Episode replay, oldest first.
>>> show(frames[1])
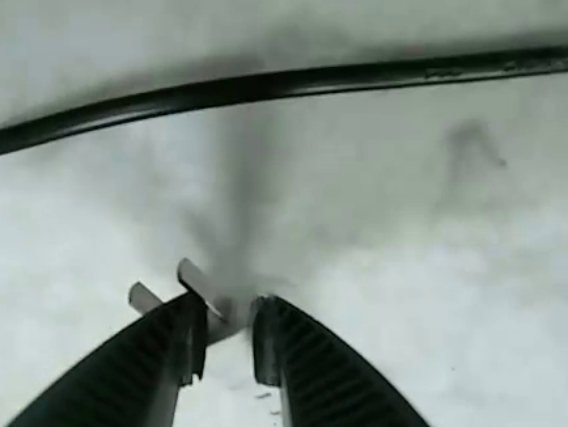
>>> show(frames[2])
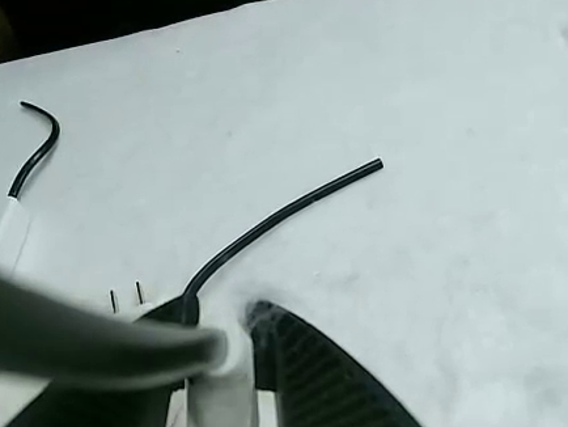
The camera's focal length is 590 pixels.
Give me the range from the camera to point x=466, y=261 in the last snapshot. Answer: It's about 250 millimetres away.
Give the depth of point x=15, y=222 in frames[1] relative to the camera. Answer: About 126 millimetres.
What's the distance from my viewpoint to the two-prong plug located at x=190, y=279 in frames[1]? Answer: The camera is 131 millimetres from the two-prong plug located at x=190, y=279 in frames[1].
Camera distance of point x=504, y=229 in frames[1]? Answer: It's roughly 145 millimetres from the lens.
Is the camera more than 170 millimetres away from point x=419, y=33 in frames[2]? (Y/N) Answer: Y
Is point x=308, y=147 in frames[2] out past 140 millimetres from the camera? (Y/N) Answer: Y
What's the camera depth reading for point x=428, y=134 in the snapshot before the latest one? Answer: Close to 131 millimetres.
